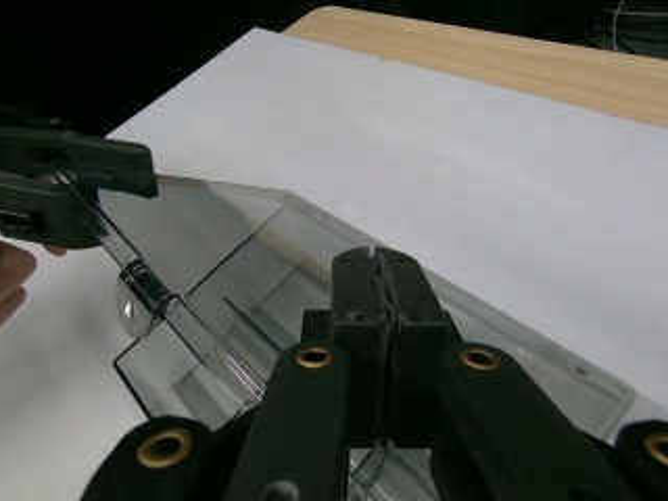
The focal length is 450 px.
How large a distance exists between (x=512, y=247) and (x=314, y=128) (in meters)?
0.19

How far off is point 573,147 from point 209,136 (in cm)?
29.5

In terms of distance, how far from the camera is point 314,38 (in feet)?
1.70

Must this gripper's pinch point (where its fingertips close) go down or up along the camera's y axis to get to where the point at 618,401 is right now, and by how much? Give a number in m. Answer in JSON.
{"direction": "down", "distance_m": 0.056}

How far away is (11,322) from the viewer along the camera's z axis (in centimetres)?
33.3

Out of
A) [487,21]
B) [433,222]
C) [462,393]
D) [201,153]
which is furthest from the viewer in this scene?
[487,21]

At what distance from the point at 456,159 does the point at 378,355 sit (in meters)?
0.25

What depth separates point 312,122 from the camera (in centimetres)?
38.1

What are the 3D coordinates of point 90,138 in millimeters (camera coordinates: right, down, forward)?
(-110, -50, 201)

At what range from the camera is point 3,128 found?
208 mm

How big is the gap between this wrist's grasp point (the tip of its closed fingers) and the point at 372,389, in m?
0.04

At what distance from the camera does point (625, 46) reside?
1.38 metres

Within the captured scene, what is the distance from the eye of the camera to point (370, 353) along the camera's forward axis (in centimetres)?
7.8

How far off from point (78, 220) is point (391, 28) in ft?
1.39

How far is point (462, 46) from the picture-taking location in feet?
1.40

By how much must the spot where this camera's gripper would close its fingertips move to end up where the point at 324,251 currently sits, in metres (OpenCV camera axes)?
(-0.013, -0.008, 0.175)

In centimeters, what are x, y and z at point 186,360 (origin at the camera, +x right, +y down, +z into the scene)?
(-8.7, 6.5, 26.5)

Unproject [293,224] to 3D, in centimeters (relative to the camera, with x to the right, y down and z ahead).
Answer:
(-2.8, -1.8, 31.1)

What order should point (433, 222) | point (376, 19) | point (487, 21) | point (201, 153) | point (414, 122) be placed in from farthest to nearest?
point (487, 21), point (376, 19), point (201, 153), point (414, 122), point (433, 222)

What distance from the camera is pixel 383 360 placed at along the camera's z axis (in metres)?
0.08

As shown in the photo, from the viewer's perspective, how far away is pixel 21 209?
0.527 ft

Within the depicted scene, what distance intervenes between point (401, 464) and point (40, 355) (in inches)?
10.06

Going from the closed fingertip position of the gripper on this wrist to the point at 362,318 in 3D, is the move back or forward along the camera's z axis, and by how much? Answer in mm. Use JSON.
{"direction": "back", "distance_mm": 33}

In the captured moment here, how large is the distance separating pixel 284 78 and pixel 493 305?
12.23 inches

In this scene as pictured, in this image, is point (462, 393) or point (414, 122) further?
point (414, 122)

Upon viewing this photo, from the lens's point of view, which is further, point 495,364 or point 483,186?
point 483,186

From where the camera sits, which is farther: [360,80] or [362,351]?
[360,80]
